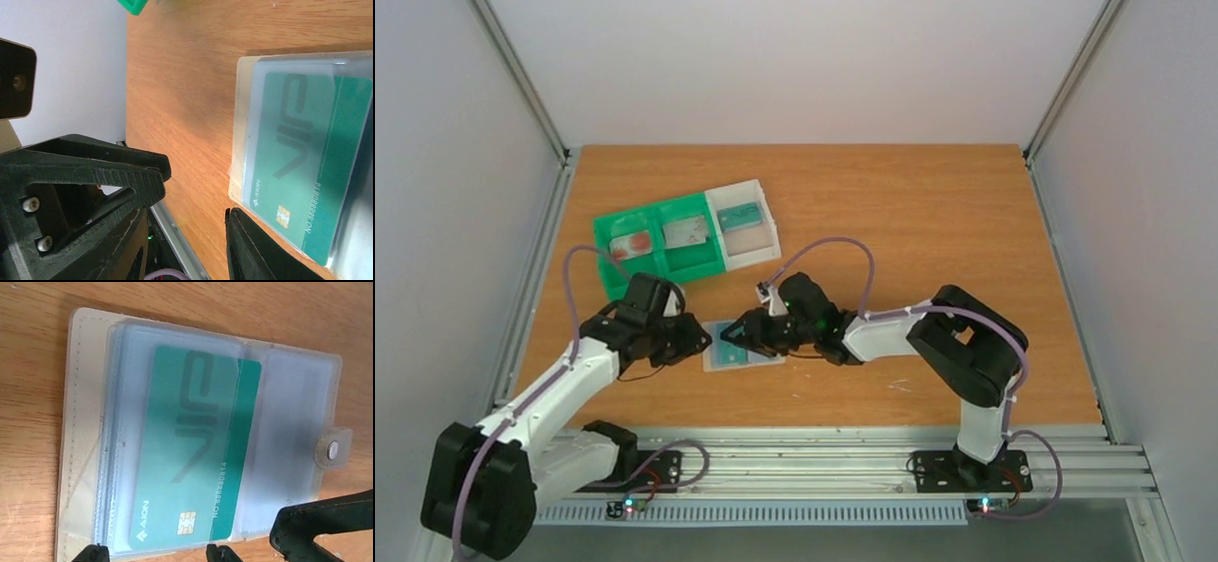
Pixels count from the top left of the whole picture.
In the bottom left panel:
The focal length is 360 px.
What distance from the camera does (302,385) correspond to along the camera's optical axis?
193 mm

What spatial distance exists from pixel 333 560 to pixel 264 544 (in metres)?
0.085

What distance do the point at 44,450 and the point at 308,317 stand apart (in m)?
0.151

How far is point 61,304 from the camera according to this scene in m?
0.128

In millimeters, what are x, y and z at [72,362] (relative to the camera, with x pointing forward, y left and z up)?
(128, 41, 22)

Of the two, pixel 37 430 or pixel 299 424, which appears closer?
pixel 37 430

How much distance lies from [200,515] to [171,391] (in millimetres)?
61

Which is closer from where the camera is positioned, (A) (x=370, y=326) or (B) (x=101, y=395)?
(B) (x=101, y=395)

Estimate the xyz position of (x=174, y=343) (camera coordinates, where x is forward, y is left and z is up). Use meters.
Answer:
(0.142, 0.005, 0.030)

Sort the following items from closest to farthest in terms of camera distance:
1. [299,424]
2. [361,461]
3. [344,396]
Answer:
[299,424], [344,396], [361,461]

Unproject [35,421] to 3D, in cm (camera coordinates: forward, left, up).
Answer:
(12.9, 5.6, 0.0)

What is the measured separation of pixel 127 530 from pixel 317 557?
7.4 centimetres

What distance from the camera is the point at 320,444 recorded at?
197 millimetres

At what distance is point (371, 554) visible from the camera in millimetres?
284

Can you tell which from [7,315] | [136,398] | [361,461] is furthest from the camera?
[361,461]

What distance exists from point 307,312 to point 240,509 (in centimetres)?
10.9

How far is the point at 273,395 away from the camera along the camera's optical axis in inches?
7.13

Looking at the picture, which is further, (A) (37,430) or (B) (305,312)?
(B) (305,312)

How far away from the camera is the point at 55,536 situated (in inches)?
5.52

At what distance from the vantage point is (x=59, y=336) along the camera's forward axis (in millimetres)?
129

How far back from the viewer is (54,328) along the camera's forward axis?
0.419ft

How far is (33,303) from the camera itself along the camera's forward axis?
0.402 feet
